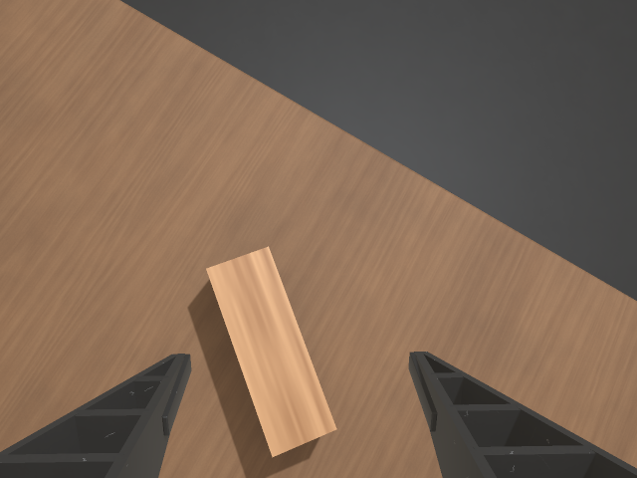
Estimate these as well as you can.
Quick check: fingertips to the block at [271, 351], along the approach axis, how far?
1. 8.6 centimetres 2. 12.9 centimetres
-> 2
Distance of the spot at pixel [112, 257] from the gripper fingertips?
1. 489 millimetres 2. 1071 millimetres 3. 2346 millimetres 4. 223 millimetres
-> 4
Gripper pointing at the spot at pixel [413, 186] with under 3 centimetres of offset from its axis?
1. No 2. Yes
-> 1
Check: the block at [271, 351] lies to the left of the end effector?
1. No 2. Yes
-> 2
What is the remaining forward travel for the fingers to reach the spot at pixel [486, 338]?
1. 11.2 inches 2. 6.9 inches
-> 2
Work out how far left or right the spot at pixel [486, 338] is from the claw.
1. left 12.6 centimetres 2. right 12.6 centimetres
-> 2
